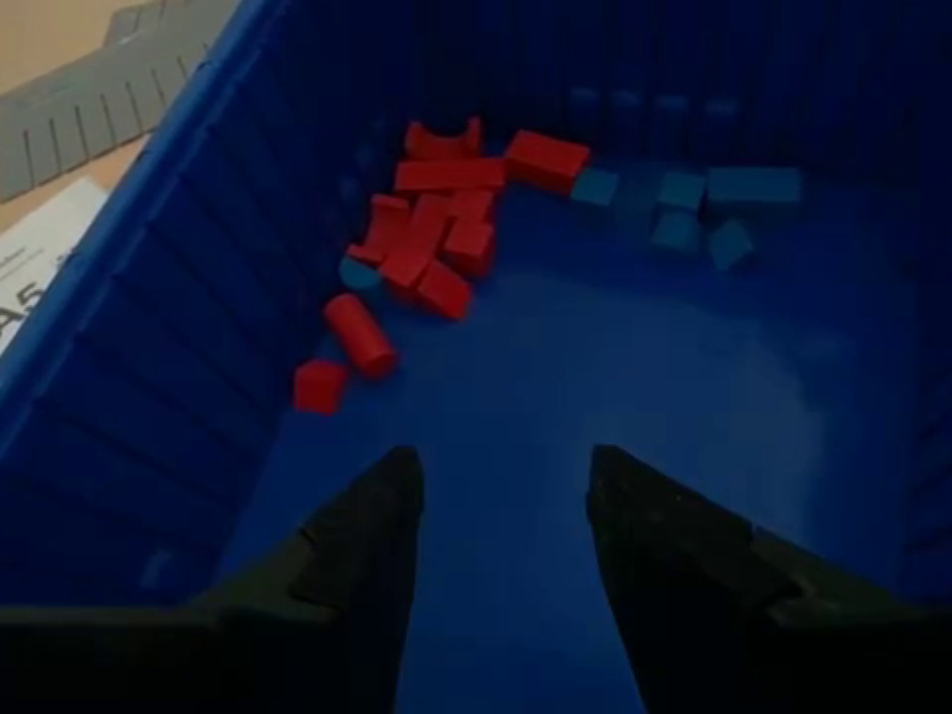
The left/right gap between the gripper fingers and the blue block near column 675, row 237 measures 15.0 cm right.
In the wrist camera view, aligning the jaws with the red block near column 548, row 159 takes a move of 6.4 cm right and 3.4 cm up.
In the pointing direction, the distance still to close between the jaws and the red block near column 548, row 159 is 41.6 cm.
